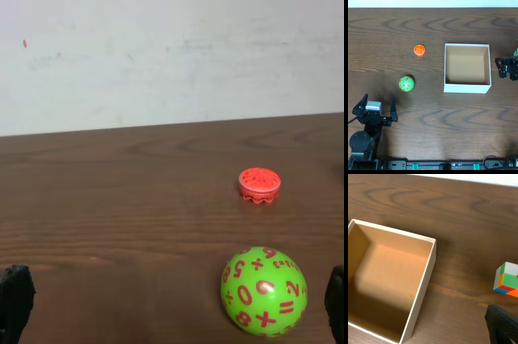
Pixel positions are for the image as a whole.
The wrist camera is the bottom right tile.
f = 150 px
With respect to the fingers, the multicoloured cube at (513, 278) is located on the right.
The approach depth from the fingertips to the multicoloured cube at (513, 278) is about 0.170 metres.
